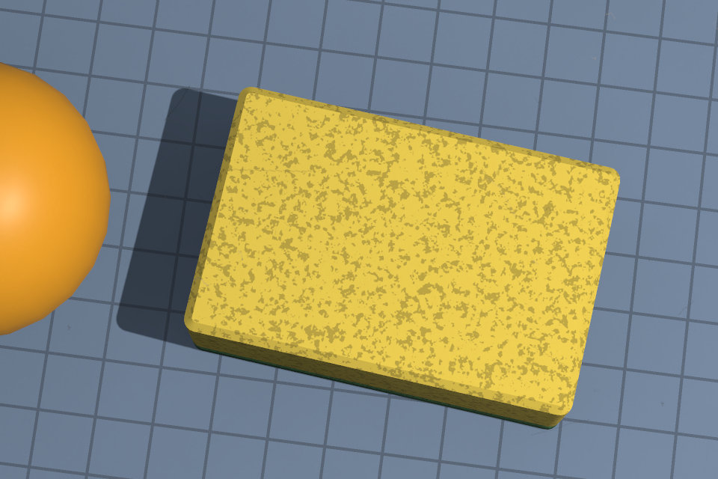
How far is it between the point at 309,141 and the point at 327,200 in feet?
0.050

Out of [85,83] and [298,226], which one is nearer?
[298,226]

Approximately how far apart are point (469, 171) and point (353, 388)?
0.067 metres

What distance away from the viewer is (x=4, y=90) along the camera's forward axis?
20.72 inches

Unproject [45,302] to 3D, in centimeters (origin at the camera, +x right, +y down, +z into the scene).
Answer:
(-7.5, 1.5, 53.4)

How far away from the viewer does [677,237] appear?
0.577 metres

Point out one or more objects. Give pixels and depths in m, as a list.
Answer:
- sponge (402, 258): 0.538 m

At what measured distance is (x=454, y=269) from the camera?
538 millimetres

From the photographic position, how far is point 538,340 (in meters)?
0.535

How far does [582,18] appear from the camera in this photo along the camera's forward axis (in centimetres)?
58.8

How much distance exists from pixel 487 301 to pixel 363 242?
0.033 m

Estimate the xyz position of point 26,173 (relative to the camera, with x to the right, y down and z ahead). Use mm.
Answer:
(-77, -15, 518)

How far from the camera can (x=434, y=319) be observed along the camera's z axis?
535 mm

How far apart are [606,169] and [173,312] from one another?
0.117 metres

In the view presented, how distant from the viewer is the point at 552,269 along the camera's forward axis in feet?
1.764

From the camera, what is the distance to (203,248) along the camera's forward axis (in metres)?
0.539
